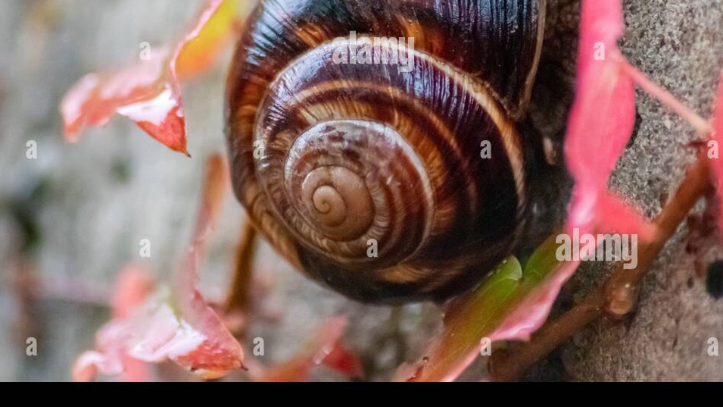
depth of the snail shell (inches):
4.5
